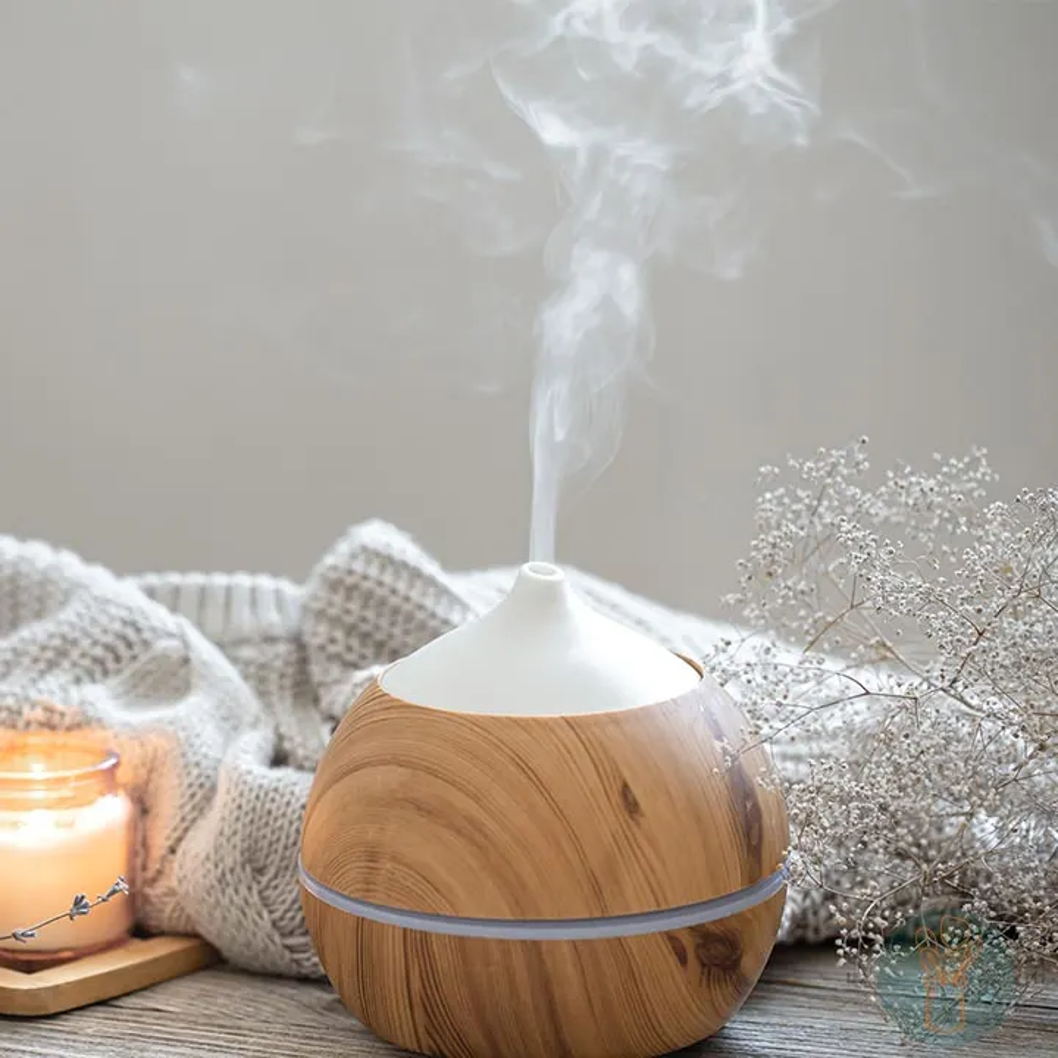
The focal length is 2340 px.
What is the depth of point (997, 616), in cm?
50.0
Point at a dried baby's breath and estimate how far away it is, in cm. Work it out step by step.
Pixel: (907, 689)
Edges: (863, 443), (1021, 963)
Apparent size = √((1021 − 863)² + (963 − 443)²) = 543 px
Actual size ≈ 12.0 cm
Depth = focal length × actual size / apparent size = 2340 × 12.0 / 543 = 51.7 cm
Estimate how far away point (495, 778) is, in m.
0.484
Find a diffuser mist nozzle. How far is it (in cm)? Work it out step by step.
Pixel: (540, 659)
Edges: (381, 679), (692, 667)
Apparent size = √((692 − 381)² + (679 − 667)²) = 311 px
Actual size ≈ 6.8 cm
Depth = focal length × actual size / apparent size = 2340 × 6.8 / 311 = 51.2 cm
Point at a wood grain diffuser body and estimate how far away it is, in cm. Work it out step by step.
Pixel: (544, 841)
Edges: (306, 836), (782, 850)
Apparent size = √((782 − 306)² + (850 − 836)²) = 476 px
Actual size ≈ 9.9 cm
Depth = focal length × actual size / apparent size = 2340 × 9.9 / 476 = 48.7 cm
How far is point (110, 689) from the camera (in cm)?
62.2
